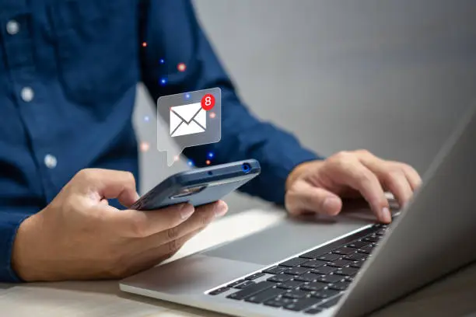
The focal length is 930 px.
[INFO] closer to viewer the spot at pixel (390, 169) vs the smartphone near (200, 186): The smartphone near (200, 186).
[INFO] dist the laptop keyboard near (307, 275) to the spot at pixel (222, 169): 12 cm.
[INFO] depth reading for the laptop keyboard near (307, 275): 79 cm.
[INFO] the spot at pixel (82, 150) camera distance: 110 cm.
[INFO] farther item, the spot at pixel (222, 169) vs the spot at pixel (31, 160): The spot at pixel (31, 160).
